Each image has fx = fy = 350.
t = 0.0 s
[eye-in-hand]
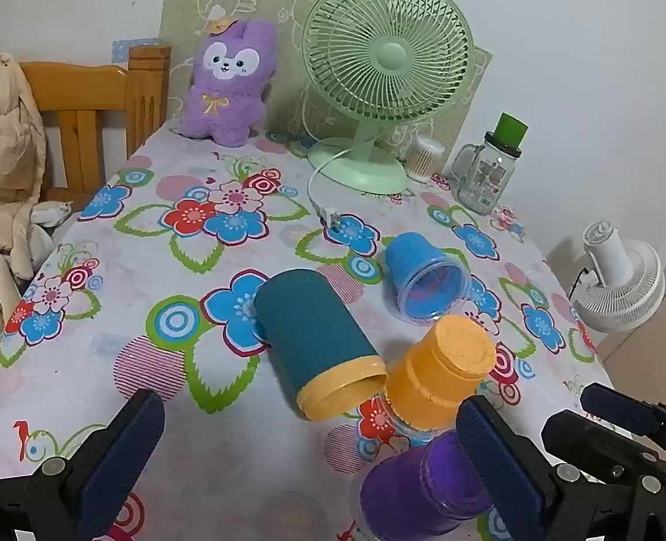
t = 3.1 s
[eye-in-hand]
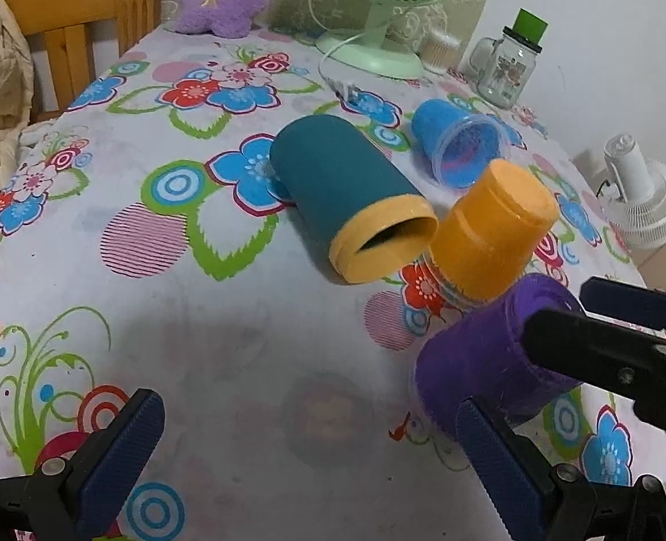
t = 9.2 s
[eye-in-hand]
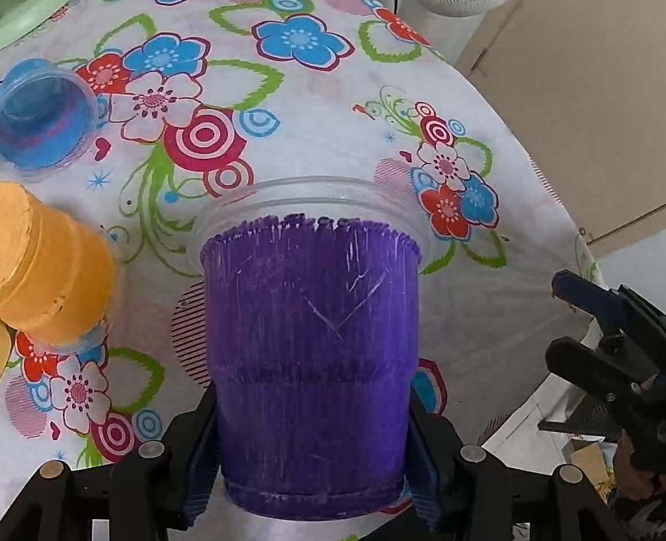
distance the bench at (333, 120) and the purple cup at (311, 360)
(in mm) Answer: 197
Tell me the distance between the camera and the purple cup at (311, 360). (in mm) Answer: 76
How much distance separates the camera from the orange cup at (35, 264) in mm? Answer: 99
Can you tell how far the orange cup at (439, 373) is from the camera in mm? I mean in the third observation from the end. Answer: 221
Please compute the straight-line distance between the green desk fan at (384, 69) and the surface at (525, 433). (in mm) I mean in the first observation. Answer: 428
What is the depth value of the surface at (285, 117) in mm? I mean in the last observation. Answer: 222
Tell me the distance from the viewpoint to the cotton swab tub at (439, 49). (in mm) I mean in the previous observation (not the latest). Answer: 496
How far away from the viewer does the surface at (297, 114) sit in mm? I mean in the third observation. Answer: 225
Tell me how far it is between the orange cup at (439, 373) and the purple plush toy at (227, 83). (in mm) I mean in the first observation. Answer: 493
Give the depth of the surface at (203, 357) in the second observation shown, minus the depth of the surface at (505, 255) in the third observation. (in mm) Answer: -67
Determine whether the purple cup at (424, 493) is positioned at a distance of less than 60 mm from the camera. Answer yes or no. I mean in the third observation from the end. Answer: No.
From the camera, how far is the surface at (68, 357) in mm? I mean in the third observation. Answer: 152
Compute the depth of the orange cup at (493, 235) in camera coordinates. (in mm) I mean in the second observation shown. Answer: 186
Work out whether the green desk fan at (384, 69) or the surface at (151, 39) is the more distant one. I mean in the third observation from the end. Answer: surface at (151, 39)
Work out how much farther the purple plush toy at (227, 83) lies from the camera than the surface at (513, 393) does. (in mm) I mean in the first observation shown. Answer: 158
